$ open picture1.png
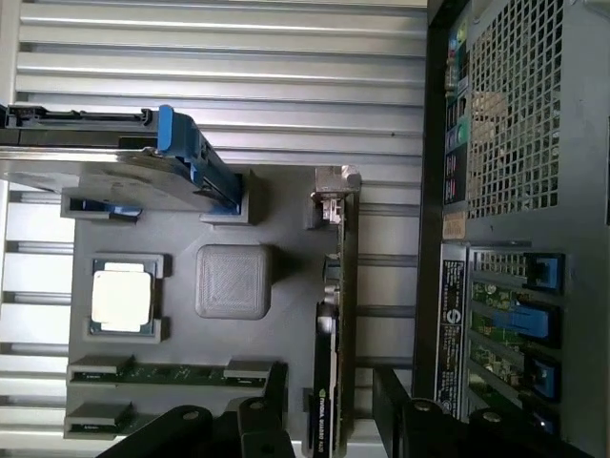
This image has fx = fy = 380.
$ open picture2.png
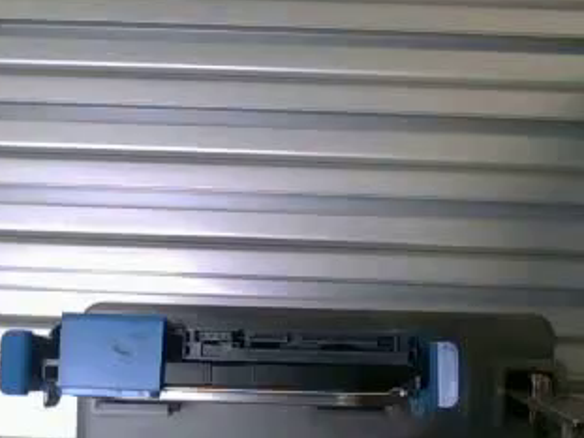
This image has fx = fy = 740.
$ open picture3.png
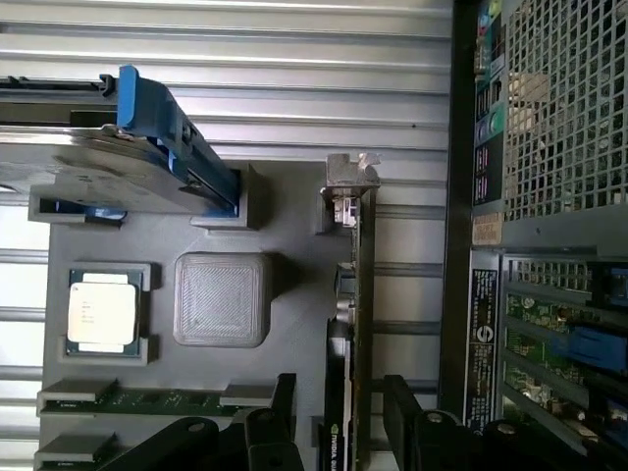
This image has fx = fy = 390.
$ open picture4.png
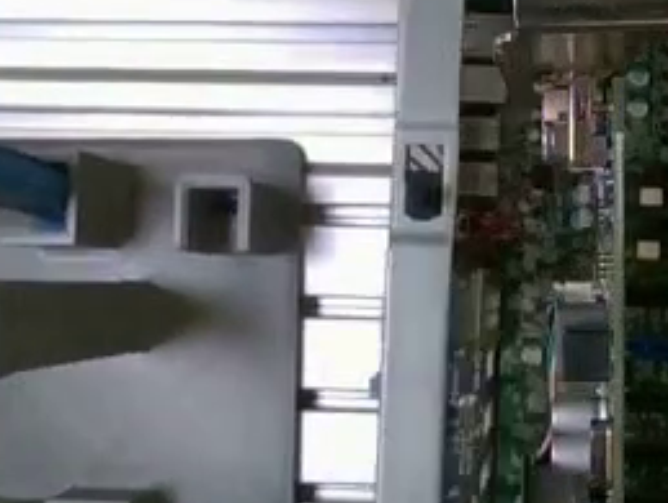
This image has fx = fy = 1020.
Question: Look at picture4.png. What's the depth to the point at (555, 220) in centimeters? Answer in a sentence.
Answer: The point at (555, 220) sits about 40.0 cm away.

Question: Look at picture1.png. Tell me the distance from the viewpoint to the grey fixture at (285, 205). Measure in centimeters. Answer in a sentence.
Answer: It's roughly 28.5 cm from the lens.

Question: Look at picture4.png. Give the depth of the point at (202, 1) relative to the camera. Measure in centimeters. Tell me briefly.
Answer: Roughly 45.2 cm.

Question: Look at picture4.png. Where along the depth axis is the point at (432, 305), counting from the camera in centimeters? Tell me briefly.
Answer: 26.0 cm from the camera.

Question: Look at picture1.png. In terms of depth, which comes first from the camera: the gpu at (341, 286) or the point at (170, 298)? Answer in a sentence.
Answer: Pretty sure it's the gpu at (341, 286).

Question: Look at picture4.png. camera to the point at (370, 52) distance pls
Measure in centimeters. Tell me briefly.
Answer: Looks like 43.4 cm.

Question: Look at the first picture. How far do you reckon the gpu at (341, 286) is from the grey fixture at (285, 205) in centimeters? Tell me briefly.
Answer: Somewhere around 9.8 cm.

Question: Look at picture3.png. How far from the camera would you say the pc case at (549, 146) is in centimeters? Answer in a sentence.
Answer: That's 16.5 cm.

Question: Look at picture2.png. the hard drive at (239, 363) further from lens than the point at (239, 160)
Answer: no

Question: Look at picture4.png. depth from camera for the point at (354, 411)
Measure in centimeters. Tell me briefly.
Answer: Depth: 43.0 cm.

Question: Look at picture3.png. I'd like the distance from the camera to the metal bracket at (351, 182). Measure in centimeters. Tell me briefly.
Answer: Roughly 13.5 cm from the viewpoint.

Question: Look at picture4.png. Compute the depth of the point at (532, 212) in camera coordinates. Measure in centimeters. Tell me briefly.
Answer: Maybe 40.2 cm.

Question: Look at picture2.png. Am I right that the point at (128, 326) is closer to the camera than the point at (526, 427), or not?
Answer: yes

